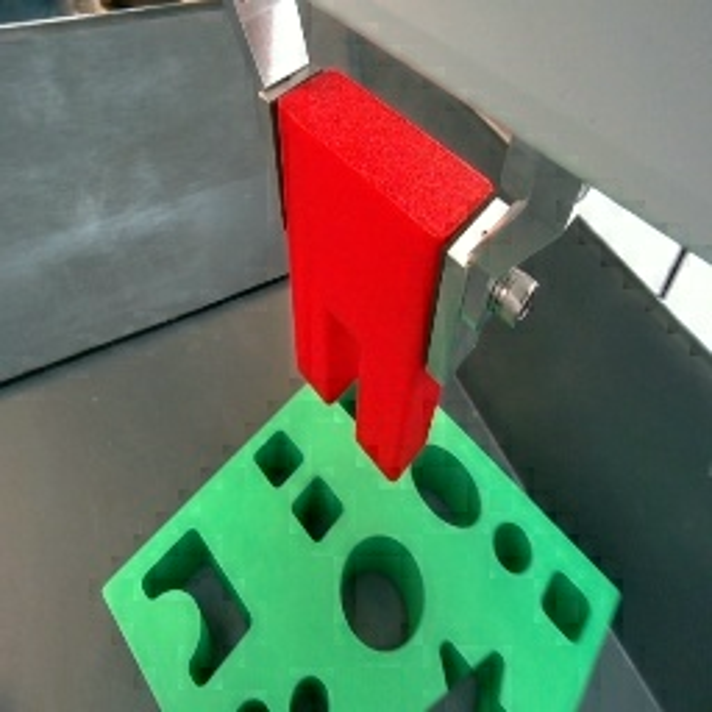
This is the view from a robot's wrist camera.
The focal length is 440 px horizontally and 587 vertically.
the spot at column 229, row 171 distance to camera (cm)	42.6
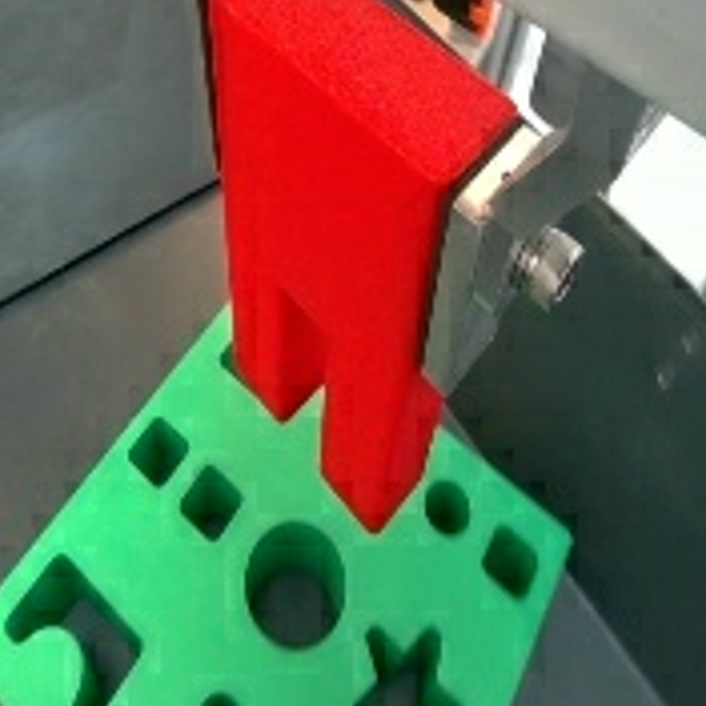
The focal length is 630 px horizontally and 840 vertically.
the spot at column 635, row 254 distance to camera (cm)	33.2
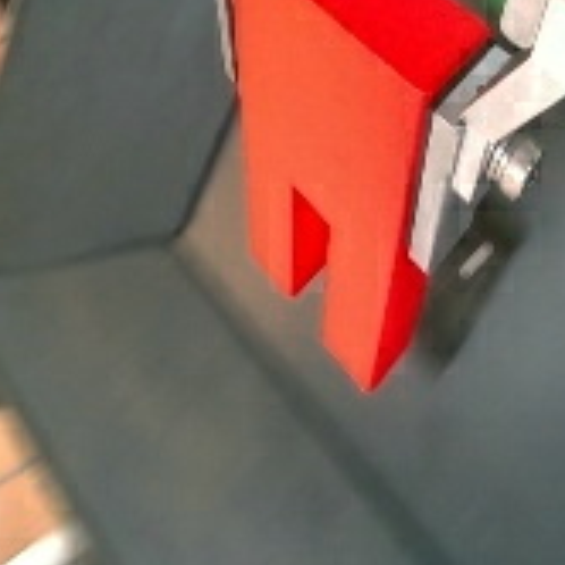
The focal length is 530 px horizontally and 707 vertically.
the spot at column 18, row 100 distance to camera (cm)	52.2
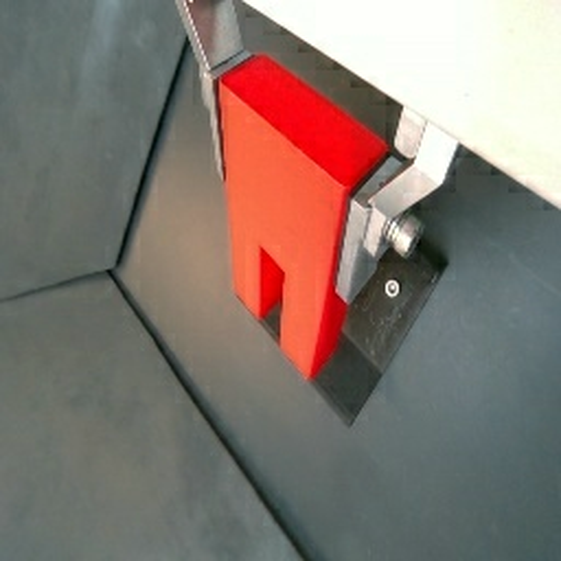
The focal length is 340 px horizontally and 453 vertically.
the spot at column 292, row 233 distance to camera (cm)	12.7
